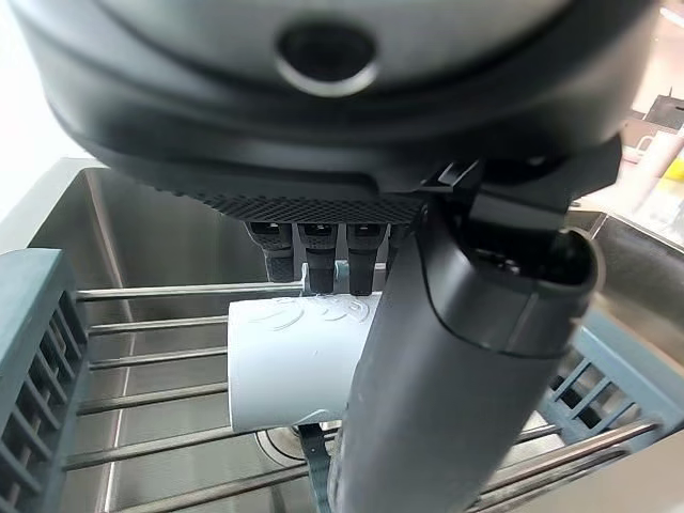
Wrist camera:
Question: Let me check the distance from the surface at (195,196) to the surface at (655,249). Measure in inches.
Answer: Approx. 27.0 inches

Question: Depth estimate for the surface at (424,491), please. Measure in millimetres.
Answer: Approx. 87 millimetres

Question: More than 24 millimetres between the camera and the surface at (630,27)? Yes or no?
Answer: Yes

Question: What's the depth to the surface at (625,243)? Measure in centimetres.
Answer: Approx. 54.7 centimetres

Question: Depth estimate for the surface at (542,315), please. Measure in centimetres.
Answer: Approx. 6.4 centimetres

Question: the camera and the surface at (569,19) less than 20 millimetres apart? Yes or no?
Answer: No

